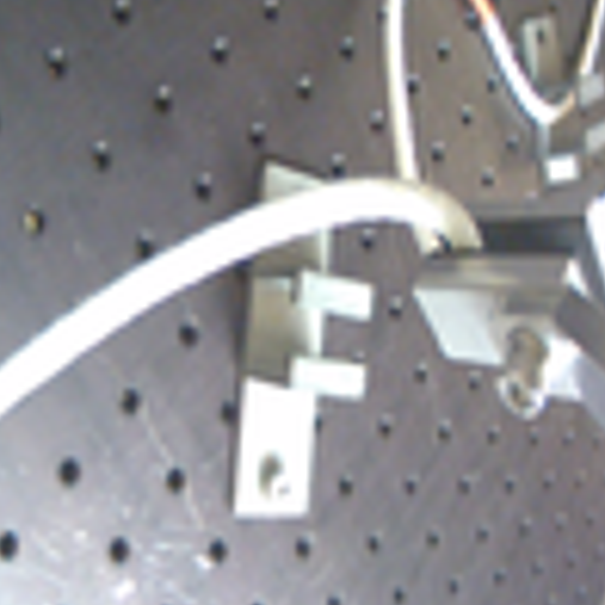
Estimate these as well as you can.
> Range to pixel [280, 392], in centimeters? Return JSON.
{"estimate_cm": 21.8}
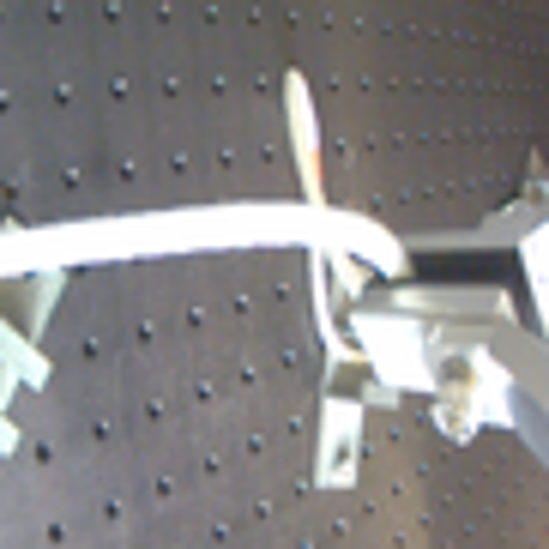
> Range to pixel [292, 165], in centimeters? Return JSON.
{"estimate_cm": 30.5}
